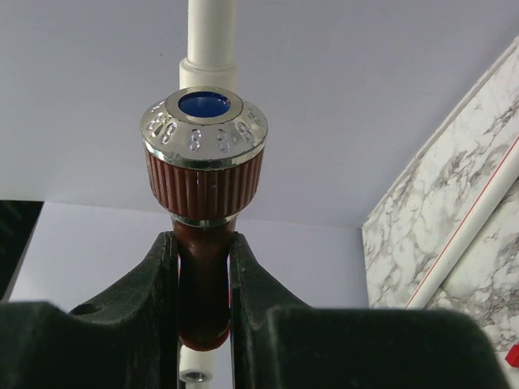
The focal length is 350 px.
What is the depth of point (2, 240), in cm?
246.0
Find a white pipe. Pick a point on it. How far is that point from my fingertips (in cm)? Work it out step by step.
Where the fingertips would meet: at (207, 241), depth ≈ 14.9 cm
White pipe: at (207, 66), depth ≈ 18.8 cm
Forward = object depth − fingertip depth = 18.8 − 14.9 = 3.9 cm
Right of the fingertips ≈ -0.2 cm
Down from the fingertips ≈ -8.8 cm
Total distance = √(forward² + right² + down²) = √(3.9² + (-0.2)² + (-8.8)²) = 9.6 cm
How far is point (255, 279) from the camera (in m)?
0.092
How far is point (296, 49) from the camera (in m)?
0.523
